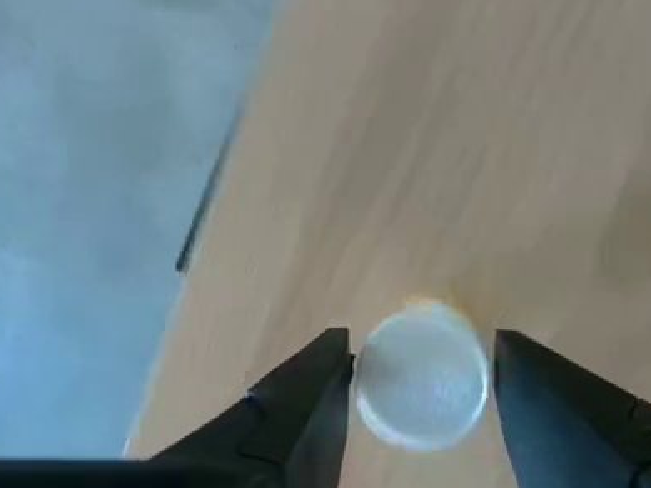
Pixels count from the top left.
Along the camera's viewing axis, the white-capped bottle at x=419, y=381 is 96 mm out.
